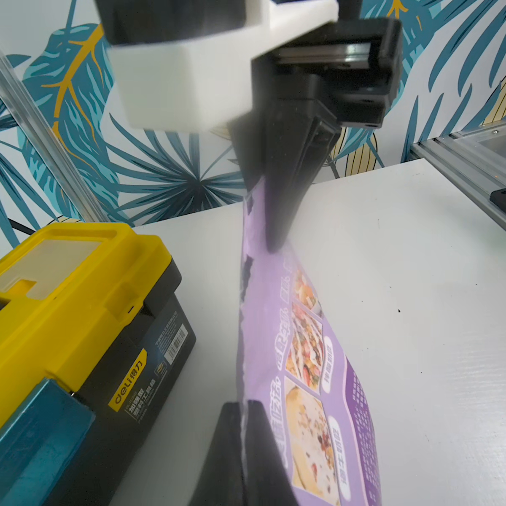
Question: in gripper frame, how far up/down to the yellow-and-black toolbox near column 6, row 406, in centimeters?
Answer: down: 7.5

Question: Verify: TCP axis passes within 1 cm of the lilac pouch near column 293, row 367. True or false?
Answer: False

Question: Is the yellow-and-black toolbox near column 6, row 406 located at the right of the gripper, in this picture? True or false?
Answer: False

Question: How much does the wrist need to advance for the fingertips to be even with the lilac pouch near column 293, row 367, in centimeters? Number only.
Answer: 3.3

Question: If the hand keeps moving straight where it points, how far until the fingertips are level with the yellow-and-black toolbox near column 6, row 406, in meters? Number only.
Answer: 0.056

